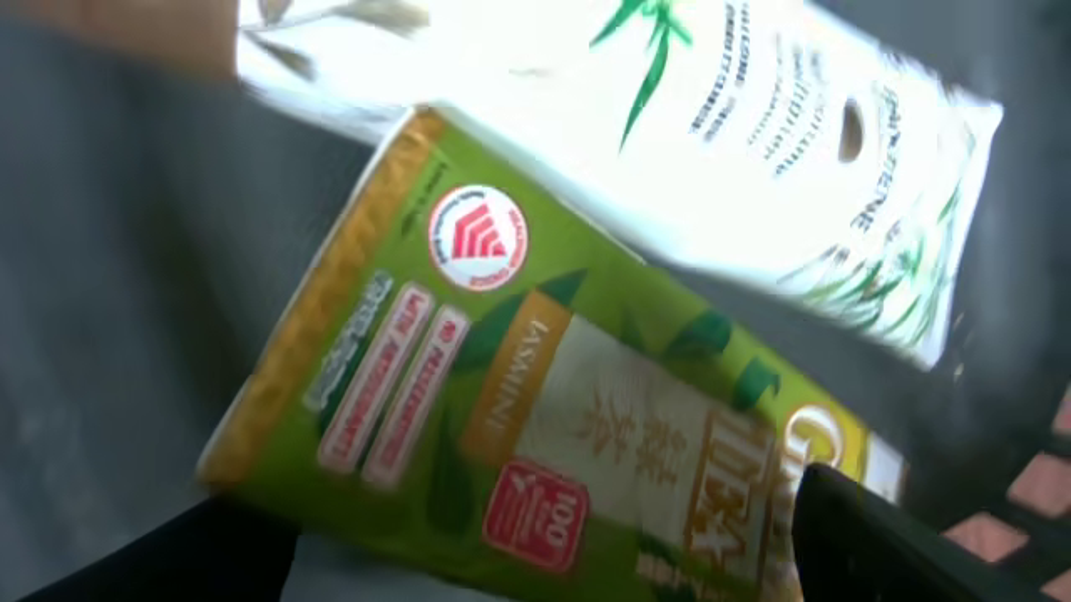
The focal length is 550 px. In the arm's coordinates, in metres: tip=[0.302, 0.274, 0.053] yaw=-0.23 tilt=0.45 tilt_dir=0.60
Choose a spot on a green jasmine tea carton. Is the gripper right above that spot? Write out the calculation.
Green jasmine tea carton: pixel (501, 368)
Spot straight below the gripper: (533, 495)
Error right in the image ≈ -0.009 m
Error up in the image ≈ 0.027 m
Image right, in the arm's axes = (cos(yaw), sin(yaw)) = (cos(-0.23), sin(-0.23)) = (0.974, -0.228)
Image up, in the arm's axes = (-sin(yaw), cos(yaw)) = (0.228, 0.974)
Move = error right × image right + error up × image up = -0.009 × (0.974, -0.228) + 0.027 × (0.228, 0.974) = (-0.003, 0.028) m
Goal = tip + move = (0.302, 0.274) + (-0.003, 0.028) = (0.299, 0.302) m
Distance to move = √((-0.003)² + 0.028²) = 0.028 m
Lined up (within 0.02 m)? 0.028 ≥ 0.02, so no
